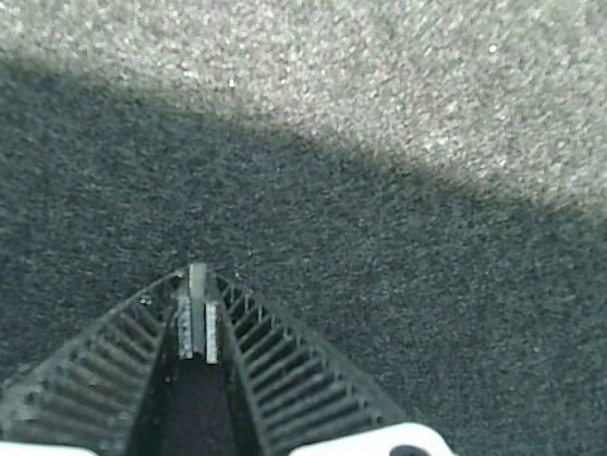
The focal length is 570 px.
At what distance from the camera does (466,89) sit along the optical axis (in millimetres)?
145

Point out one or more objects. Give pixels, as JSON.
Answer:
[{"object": "sunlit band", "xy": [430, 48]}]

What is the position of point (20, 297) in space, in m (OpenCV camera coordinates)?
(-0.068, 0.017, 0.134)

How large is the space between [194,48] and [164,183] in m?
0.033

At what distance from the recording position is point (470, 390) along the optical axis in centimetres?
15.5

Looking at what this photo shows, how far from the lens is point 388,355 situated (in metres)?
0.150

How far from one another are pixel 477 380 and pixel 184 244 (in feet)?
0.271

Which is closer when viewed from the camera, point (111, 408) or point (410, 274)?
point (111, 408)

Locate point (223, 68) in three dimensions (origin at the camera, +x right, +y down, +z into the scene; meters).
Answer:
(-0.019, -0.038, 0.134)

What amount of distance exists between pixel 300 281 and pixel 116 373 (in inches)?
2.37

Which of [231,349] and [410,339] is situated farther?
[410,339]

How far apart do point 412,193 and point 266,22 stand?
0.181 ft

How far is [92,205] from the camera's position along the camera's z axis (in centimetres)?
13.3

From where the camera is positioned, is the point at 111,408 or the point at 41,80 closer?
the point at 111,408

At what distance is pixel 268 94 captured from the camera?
0.449 feet

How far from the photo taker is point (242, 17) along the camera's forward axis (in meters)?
0.133

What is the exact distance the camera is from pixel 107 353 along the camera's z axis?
97 millimetres

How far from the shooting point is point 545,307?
155 millimetres
